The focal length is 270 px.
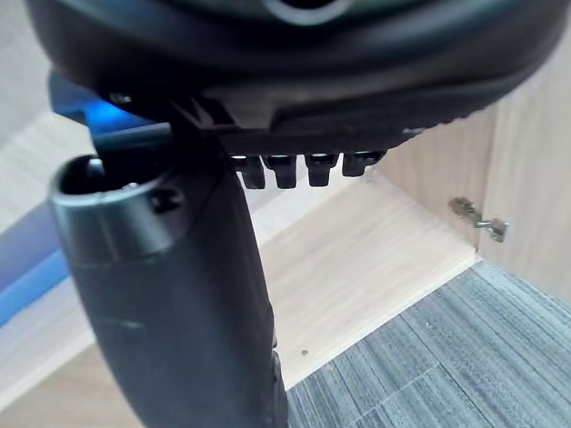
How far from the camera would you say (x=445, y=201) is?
465 millimetres

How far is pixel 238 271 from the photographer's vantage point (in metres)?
0.064

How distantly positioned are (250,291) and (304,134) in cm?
4.0

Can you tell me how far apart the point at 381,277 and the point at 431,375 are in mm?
190

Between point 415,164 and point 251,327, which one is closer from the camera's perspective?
point 251,327

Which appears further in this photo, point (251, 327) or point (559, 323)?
point (559, 323)

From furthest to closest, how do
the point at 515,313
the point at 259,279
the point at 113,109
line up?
the point at 515,313, the point at 259,279, the point at 113,109

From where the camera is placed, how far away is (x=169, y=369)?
59 millimetres

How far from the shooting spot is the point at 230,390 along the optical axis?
6.6cm

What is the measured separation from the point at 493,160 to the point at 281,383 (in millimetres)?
363

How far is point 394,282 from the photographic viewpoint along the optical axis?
52.4 centimetres

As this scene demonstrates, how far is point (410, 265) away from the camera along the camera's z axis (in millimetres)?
526

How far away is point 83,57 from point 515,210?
0.454m

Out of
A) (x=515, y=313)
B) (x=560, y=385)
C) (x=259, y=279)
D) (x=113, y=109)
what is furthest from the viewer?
(x=515, y=313)

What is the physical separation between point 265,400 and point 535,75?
1.040 feet

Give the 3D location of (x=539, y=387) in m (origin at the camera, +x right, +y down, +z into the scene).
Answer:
(0.406, 0.277, 0.414)

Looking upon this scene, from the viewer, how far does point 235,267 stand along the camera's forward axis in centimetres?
6.3

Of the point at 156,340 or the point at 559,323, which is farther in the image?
the point at 559,323

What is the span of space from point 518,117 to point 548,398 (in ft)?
1.463

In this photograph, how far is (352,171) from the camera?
0.386ft

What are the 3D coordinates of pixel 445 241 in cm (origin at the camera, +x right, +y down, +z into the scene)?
(30.9, 5.3, 52.2)

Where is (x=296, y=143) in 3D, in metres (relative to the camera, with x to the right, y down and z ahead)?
(0.003, -0.018, 0.070)

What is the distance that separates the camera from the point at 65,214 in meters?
0.047
